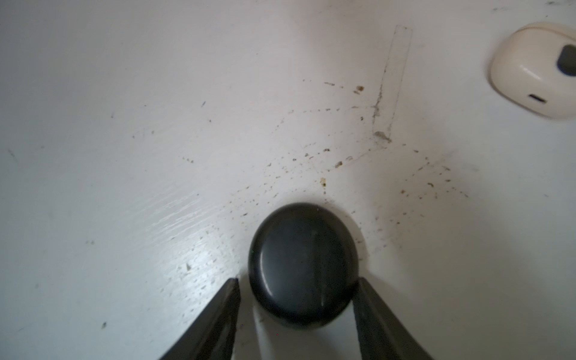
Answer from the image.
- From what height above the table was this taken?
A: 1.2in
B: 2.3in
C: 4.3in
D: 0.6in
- C
